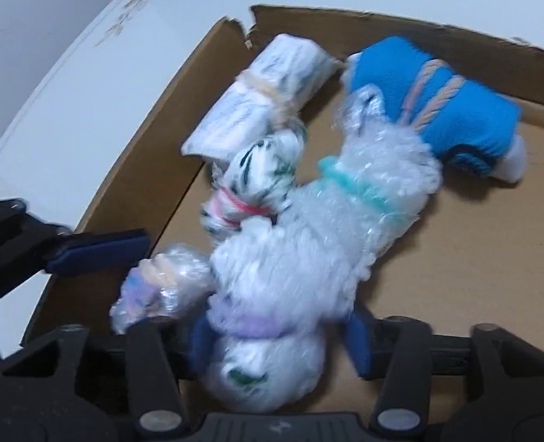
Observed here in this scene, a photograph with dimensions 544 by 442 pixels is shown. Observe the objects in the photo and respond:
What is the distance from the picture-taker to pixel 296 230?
0.125 meters

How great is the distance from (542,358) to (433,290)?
6.8cm

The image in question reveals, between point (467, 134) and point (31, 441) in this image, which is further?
point (467, 134)

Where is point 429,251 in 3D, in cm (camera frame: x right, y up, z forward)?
(5.9, -1.2, 14.3)

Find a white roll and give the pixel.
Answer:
(266, 95)

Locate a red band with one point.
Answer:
(242, 205)

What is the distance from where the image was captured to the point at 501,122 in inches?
4.63

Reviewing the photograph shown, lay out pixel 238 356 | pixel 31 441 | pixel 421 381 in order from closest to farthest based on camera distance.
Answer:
1. pixel 31 441
2. pixel 421 381
3. pixel 238 356

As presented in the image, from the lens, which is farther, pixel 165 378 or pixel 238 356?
pixel 238 356

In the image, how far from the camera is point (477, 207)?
0.142 metres

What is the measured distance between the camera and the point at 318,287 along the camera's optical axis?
117 millimetres

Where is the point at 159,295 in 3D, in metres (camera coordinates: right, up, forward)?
(-0.038, -0.025, 0.130)

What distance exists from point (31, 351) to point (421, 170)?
0.127 m

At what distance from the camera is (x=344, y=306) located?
0.120m

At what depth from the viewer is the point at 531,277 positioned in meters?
0.124

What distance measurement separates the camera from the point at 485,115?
120mm

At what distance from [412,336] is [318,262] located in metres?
0.039

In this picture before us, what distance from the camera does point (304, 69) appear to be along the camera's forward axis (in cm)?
16.1

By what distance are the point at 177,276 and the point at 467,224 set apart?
0.108 meters
